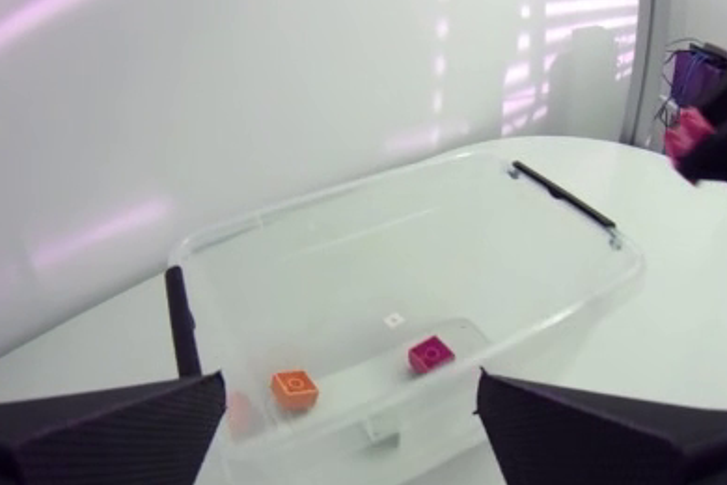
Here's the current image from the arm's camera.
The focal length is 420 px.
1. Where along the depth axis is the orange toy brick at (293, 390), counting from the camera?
14.1 inches from the camera.
